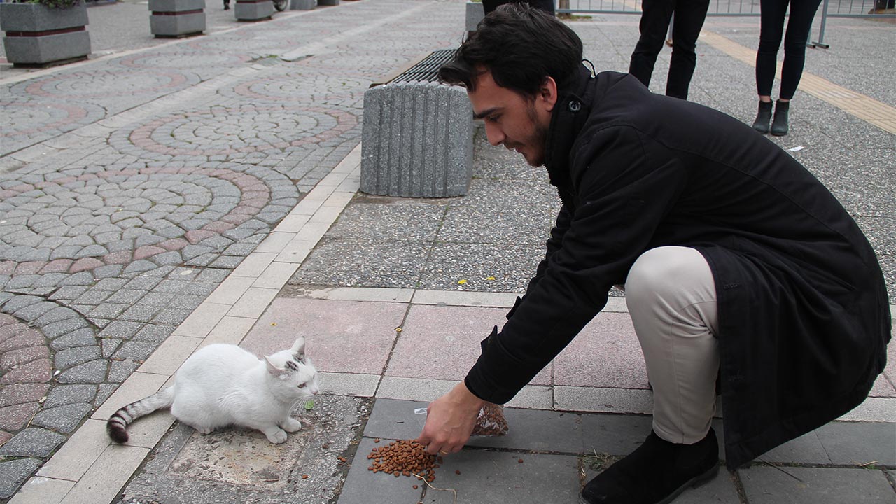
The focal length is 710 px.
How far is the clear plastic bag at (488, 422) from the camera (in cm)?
239.8
